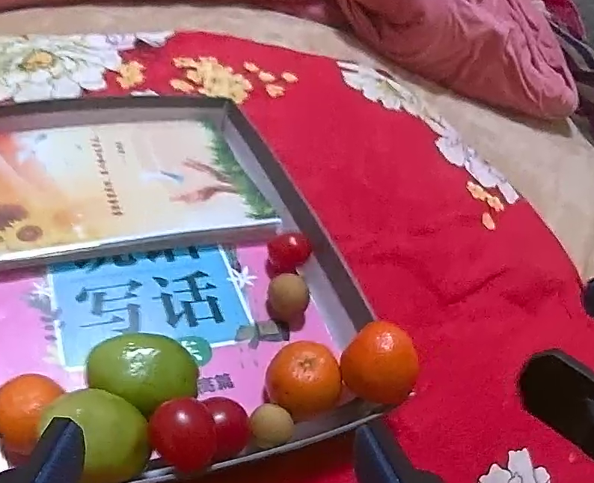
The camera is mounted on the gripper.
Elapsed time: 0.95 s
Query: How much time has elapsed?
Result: The elapsed time is 0.95 s.
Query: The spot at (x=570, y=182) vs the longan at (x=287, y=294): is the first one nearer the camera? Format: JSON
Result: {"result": false}
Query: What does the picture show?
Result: A shallow box holding books and various small fruits sits on a red floral cloth, with gripper fingers at the edge of the view.
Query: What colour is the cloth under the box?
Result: The cloth is mainly red.
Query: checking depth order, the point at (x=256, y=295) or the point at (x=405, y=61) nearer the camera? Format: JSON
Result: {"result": "point at (x=256, y=295)"}
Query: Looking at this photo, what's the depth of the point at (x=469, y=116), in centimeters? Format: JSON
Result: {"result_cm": 68.5}
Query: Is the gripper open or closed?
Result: It is open.
